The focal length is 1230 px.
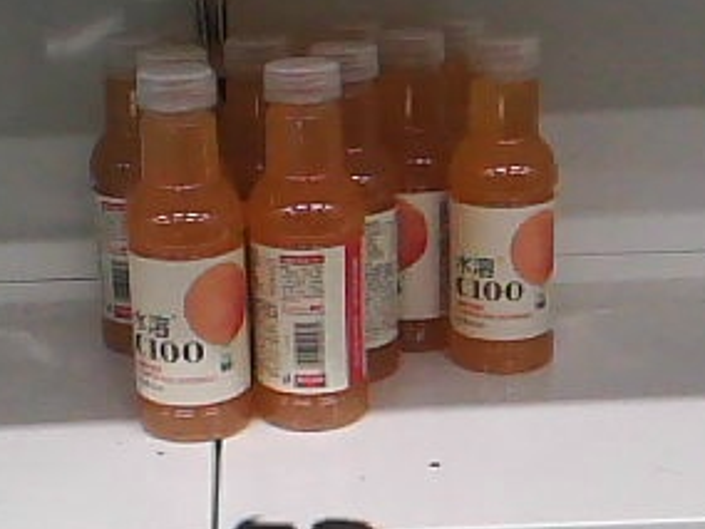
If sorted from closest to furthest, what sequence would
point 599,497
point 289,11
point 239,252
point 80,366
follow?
point 599,497 < point 239,252 < point 80,366 < point 289,11

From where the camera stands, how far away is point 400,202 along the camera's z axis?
730 millimetres

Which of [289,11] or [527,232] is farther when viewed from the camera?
[289,11]

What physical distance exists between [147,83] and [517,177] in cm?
22.2

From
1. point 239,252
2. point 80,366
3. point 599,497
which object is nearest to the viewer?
point 599,497

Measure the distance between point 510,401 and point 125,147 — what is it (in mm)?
268

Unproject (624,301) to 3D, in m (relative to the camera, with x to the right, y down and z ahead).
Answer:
(0.187, 0.026, 0.854)

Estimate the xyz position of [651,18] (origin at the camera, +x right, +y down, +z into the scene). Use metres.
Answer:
(0.202, -0.166, 0.848)

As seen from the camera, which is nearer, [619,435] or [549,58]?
[619,435]

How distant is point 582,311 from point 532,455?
0.215 m

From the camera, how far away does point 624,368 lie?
0.745m

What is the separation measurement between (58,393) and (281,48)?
0.790ft

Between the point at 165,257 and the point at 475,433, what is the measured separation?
7.55 inches

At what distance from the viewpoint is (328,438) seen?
659 mm

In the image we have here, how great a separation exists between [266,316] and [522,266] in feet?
0.529

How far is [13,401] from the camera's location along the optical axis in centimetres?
70.8

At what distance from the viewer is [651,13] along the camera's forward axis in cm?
84.7

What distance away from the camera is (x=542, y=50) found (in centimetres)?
85.0

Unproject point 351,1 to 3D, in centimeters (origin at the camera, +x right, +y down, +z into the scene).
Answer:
(-0.1, -17.7, 83.4)

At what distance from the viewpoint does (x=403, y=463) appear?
2.071 feet

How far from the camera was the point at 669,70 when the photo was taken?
86.0cm

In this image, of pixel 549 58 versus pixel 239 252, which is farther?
pixel 549 58

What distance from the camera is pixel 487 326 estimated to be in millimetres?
730
